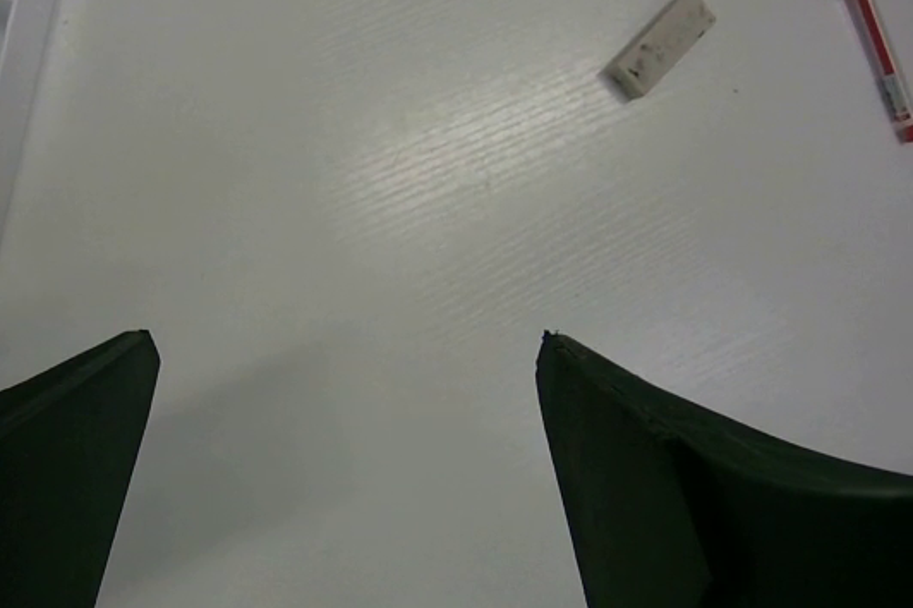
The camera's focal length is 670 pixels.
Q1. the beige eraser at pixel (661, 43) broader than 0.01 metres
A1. Yes.

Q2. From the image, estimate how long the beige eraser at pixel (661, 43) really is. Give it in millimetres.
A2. Around 59 millimetres.

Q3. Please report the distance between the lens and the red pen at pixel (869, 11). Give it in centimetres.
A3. Around 34.2 centimetres.

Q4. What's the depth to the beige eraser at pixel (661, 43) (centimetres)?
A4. Around 31.9 centimetres.

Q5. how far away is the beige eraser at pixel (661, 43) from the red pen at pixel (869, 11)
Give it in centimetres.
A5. Around 12.2 centimetres.

